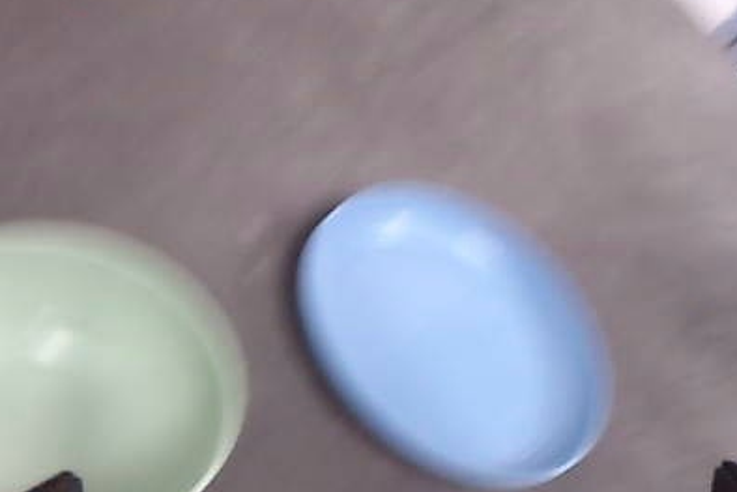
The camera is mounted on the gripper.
How far to go forward till I'm level with the blue plate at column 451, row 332 in centimetres? Return JSON.
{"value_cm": 36.8}

Can you see if the blue plate is left of the fingertips? Return JSON.
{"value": false}

Whether the green bowl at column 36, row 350 is to the gripper's right. Return JSON.
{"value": false}

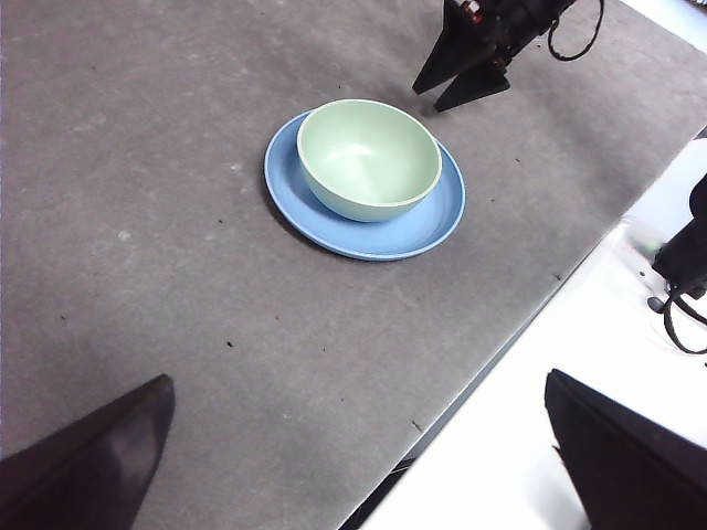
How far to go forward till I'm level with the blue plate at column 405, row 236 in centimetres? Return JSON.
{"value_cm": 35.6}

Can you see if the blue plate is left of the fingertips? Return JSON.
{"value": false}

